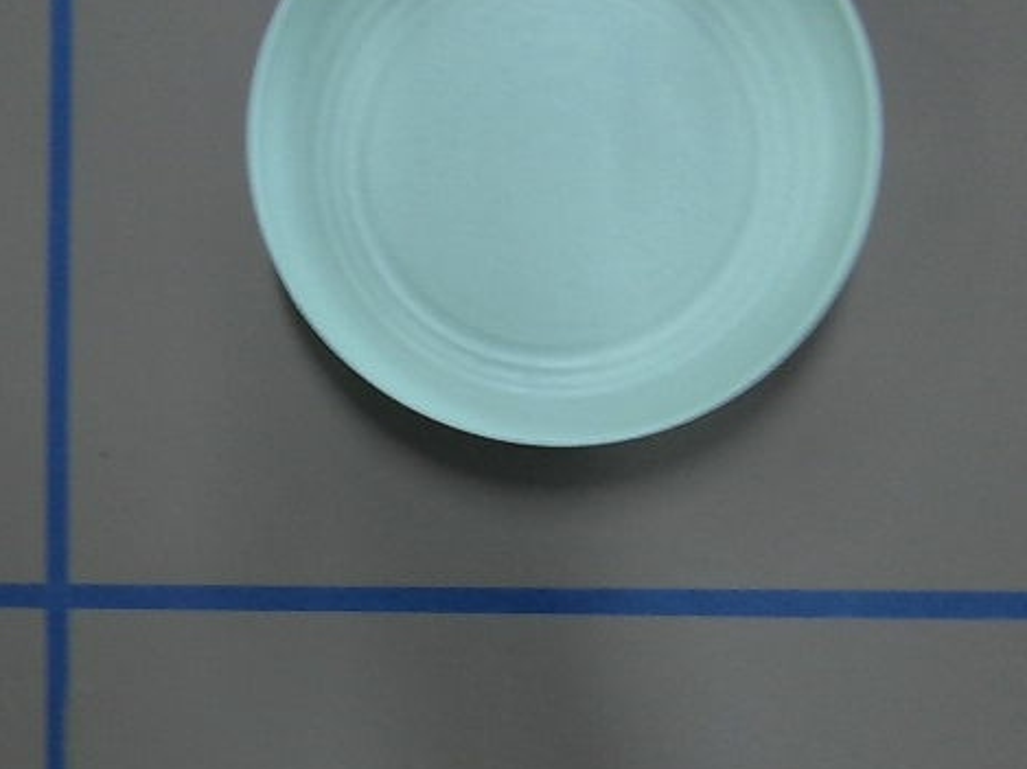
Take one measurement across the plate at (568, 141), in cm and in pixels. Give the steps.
Actual size ≈ 23.2 cm
Edge pixels: (250, 176), (879, 176)
Apparent size = 879 - 250 = 629 px
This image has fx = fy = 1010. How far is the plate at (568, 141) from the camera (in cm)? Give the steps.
Depth = focal length × actual size / apparent size = 1010 × 23.2 / 629 = 37.3 cm
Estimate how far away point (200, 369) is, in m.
0.42
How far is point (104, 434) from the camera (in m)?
0.42
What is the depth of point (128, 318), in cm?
42.2
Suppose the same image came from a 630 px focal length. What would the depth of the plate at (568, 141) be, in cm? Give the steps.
Depth = focal length × actual size / apparent size = 630 × 23.2 / 629 = 23.2 cm
